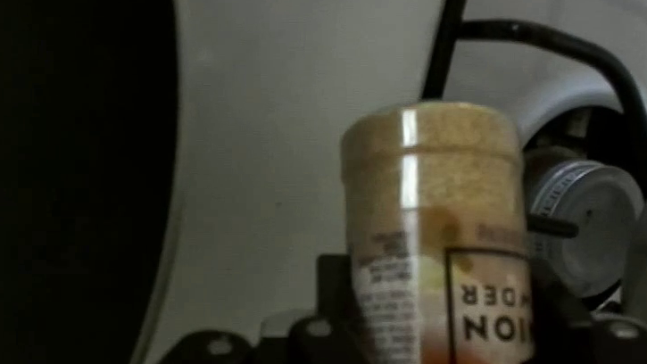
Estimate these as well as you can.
Q1. Depth to the surface at (x=588, y=318), please.
A1. 0.131 m.

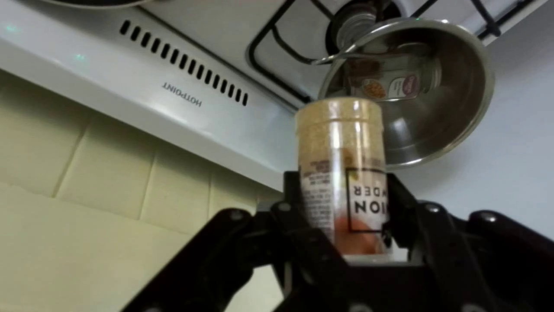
Q2. Depth to the surface at (x=131, y=30), please.
A2. 0.330 m.

